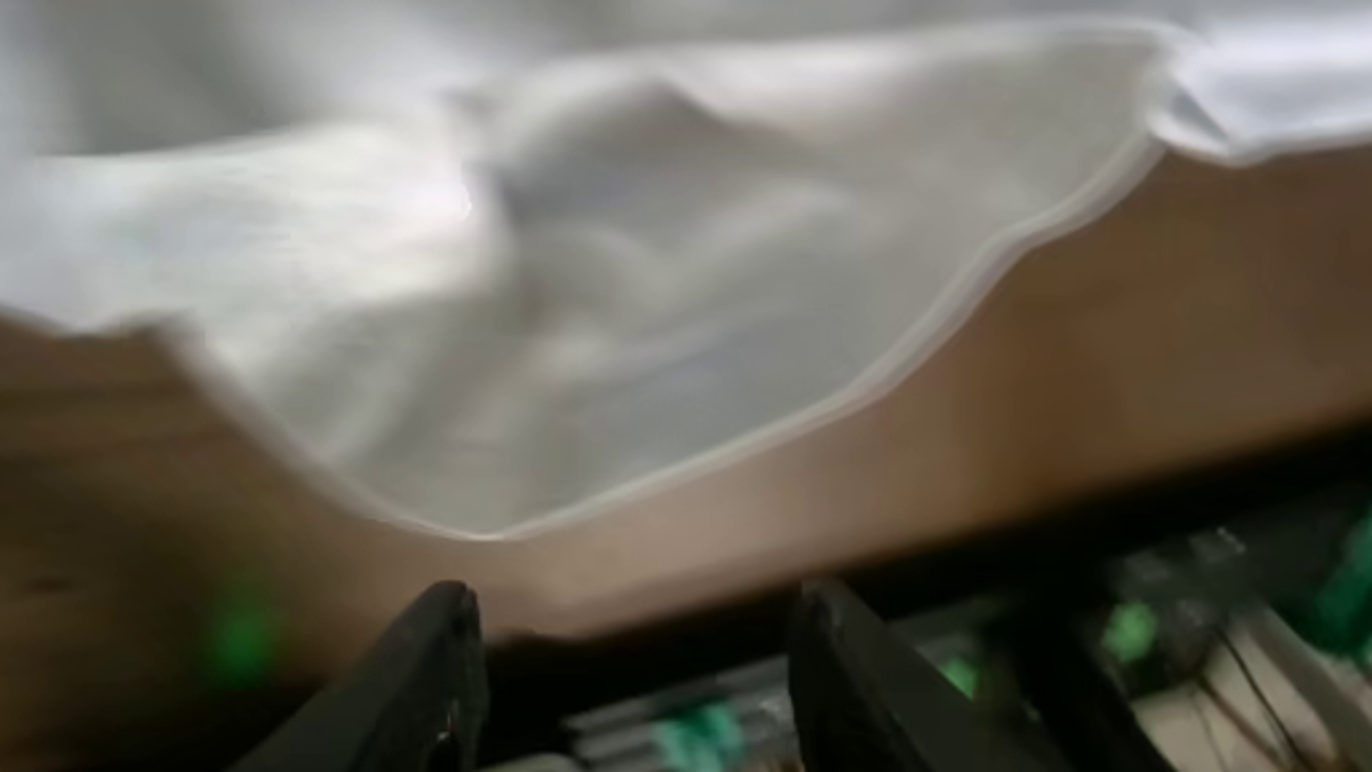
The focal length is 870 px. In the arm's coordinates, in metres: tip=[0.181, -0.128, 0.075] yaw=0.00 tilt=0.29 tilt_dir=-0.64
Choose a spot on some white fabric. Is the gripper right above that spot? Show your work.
White fabric: pixel (592, 126)
Spot straight below the gripper: (526, 224)
Gap right in the picture ~ 0.013 m
Gap up in the picture ~ 0.019 m
Picture right, in the arm's axes = (cos(yaw), sin(yaw)) = (cos(0.00), sin(0.00)) = (1.000, 0.000)
Picture up, in the arm's axes = (-sin(yaw), cos(yaw)) = (0.000, 1.000)
Move = gap right * picture right + gap up * picture up = 0.013 * (1.000, 0.000) + 0.019 * (0.000, 1.000) = (0.013, 0.019) m
Target = tip + move = (0.181, -0.128) + (0.013, 0.019) = (0.194, -0.109) m
Length of the move = sqrt(0.013**2 + 0.019**2) = 0.023 m
Lined up (within 0.02 m)? 0.023 >= 0.02, so no
